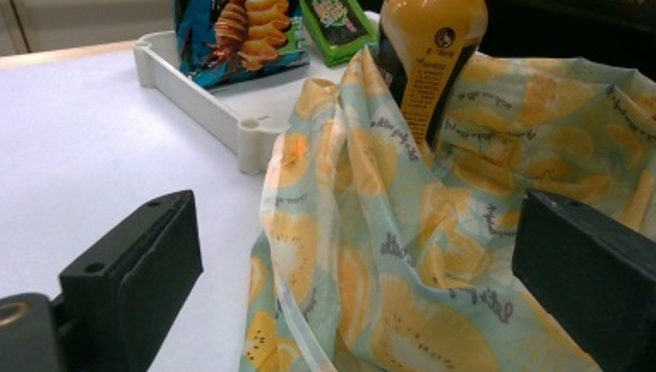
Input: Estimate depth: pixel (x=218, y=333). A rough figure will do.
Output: About 17cm from the camera.
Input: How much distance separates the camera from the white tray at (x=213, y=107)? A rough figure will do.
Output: Depth: 27cm.
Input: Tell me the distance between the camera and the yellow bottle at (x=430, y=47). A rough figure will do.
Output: Its depth is about 17cm.
